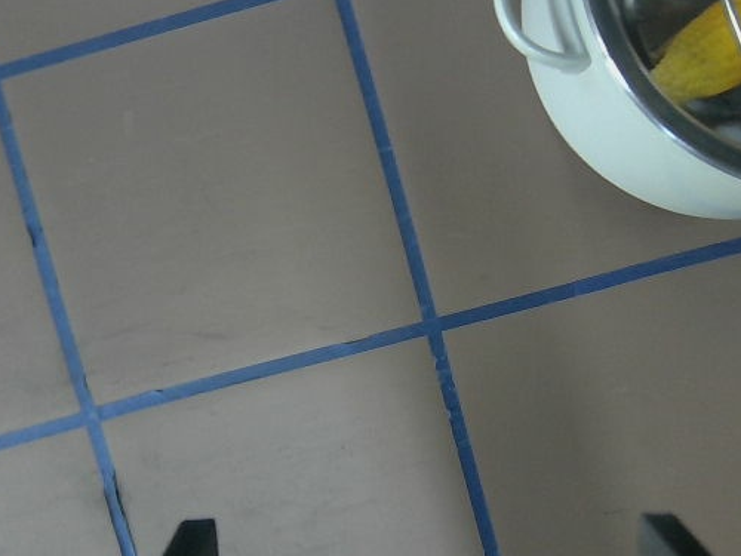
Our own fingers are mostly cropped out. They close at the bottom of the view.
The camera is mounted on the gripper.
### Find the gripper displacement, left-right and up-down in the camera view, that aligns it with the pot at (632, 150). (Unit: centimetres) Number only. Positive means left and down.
-12.6, -10.7

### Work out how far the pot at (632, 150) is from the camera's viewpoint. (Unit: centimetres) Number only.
36.0

